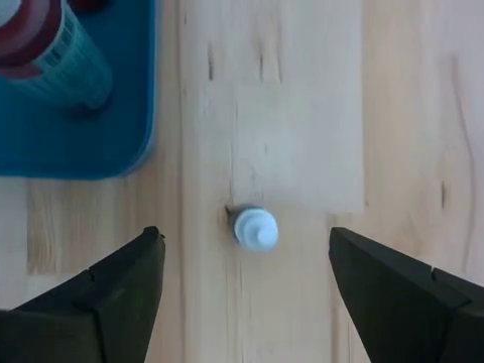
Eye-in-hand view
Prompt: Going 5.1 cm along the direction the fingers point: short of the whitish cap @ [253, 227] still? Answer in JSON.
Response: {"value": false}

